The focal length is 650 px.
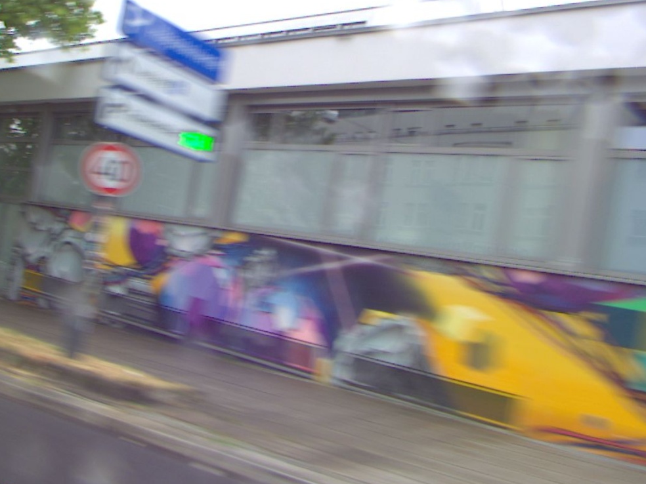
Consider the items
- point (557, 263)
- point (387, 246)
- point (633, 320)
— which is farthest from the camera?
point (387, 246)

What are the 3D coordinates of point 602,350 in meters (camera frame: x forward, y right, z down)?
(8.63, 3.47, 1.32)

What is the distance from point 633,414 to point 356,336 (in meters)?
3.89

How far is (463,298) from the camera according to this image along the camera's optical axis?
968cm

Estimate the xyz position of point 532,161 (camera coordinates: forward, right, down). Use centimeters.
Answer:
(975, 292, -109)

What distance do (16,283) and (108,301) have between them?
3504mm

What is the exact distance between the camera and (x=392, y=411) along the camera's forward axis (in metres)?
8.95

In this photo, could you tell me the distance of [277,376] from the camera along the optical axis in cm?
1076

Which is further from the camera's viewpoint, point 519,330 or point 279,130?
point 279,130

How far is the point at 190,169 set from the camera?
13438 mm

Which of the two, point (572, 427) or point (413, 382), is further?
point (413, 382)

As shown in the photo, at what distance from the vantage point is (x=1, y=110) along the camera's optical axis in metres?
17.6

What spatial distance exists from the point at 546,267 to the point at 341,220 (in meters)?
3.41

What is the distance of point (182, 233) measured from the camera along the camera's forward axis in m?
12.8

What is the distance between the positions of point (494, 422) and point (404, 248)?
289 cm

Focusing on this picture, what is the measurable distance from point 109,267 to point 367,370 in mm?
6687

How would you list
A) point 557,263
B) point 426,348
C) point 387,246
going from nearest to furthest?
point 557,263 → point 426,348 → point 387,246

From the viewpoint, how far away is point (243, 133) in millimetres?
12632

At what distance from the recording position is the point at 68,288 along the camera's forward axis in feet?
48.0

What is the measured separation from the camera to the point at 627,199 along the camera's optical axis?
29.9 ft

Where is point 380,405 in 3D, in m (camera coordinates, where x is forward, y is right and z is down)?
(9.31, 0.79, 2.24)

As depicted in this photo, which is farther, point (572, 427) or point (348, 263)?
point (348, 263)

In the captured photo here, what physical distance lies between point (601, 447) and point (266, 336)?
538 centimetres
